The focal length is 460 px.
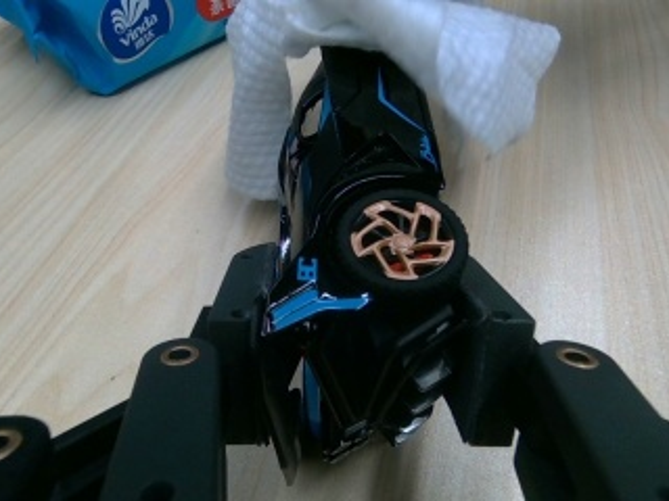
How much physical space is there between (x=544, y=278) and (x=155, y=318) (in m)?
0.124

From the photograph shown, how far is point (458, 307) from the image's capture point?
7.9cm

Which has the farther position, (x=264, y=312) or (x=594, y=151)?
(x=594, y=151)

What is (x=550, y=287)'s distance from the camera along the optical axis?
0.472 feet

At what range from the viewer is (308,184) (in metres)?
0.087

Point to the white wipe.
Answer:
(450,53)

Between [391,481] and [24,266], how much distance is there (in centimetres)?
14.3

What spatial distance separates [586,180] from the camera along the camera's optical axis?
170mm

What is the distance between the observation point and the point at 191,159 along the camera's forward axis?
0.186 m

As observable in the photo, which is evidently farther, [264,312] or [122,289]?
[122,289]

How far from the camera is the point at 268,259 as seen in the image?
0.304 ft

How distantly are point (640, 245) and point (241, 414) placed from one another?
0.141 m

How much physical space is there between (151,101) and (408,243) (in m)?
0.186

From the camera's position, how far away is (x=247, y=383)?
0.075m

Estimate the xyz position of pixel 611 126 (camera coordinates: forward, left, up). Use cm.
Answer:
(18.8, -11.1, 5.0)

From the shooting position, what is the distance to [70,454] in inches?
2.34

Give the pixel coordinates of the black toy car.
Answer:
[368,178]

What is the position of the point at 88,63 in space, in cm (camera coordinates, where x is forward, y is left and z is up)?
(20.1, 11.3, 8.6)

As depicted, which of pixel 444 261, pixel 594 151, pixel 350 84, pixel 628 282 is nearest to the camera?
pixel 444 261
